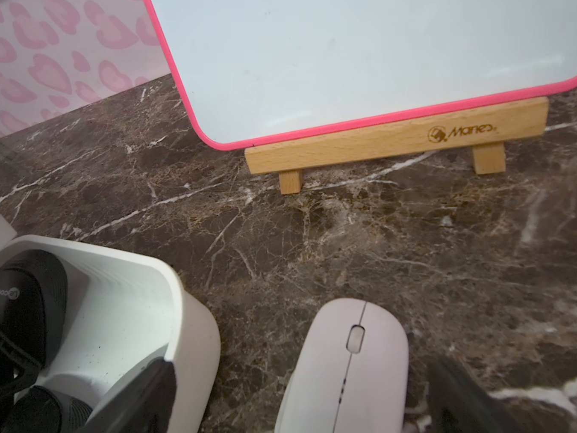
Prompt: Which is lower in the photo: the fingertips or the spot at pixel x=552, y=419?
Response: the spot at pixel x=552, y=419

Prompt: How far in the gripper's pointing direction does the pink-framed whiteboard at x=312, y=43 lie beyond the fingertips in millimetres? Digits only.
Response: 155

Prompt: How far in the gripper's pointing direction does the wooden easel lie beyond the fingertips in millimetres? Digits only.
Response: 114

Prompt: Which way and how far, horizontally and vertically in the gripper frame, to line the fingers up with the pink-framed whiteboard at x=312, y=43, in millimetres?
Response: right by 9 / up by 95

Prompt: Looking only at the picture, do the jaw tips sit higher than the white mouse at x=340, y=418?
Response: yes

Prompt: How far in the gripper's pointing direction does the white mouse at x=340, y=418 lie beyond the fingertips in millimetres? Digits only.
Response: 21

